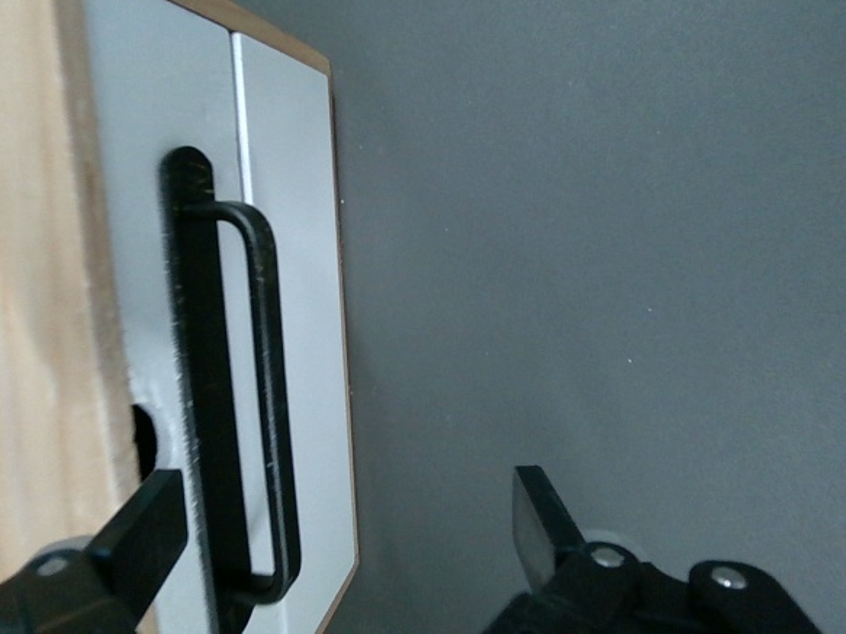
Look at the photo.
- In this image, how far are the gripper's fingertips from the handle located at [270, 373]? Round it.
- Roughly 7 cm
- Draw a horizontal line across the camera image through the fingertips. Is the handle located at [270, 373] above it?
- Yes
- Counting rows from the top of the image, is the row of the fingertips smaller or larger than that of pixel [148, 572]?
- Smaller
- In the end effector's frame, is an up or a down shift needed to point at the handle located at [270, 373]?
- Up
